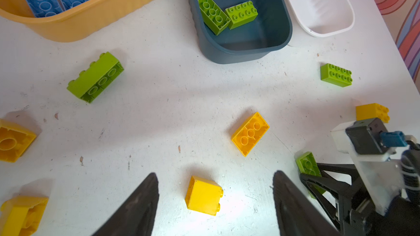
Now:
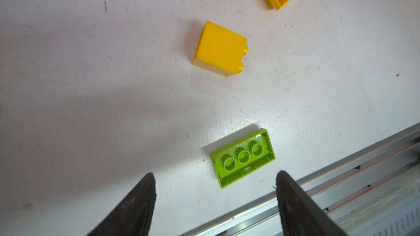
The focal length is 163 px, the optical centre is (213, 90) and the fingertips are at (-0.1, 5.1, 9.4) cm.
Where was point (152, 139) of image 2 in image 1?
out of view
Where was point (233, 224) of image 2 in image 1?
out of view
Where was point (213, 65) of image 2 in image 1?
[200, 211]
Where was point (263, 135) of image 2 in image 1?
out of view
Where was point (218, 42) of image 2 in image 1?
[203, 193]
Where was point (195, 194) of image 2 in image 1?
out of view
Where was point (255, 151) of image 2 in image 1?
out of view
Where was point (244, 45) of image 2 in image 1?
[220, 191]
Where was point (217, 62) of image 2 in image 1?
[202, 209]
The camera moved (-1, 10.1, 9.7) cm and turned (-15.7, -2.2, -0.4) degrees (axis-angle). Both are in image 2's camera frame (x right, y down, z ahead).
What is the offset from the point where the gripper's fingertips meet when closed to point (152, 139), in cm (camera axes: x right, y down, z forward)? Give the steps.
Same point in image 1: out of view, so can't triangulate
Depth ~ 15.4 cm
Right of the camera ~ -5.8 cm
Down from the camera ~ 4.3 cm
Offset = (right, down, depth) - fingertips = (-5.8, 4.3, 15.4) - (-0.1, 5.1, 9.4) = (-5.7, -0.8, 6.0) cm
Is that point where the fingertips would close? no
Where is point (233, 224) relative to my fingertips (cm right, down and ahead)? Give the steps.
Same point in image 1: out of view, so can't triangulate
Depth ~ 17.4 cm
Right of the camera ~ 2.1 cm
Down from the camera ~ 13.4 cm
Offset = (right, down, depth) - fingertips = (2.1, 13.4, 17.4) - (-0.1, 5.1, 9.4) = (2.2, 8.3, 8.0) cm
Is that point where the fingertips would close? no
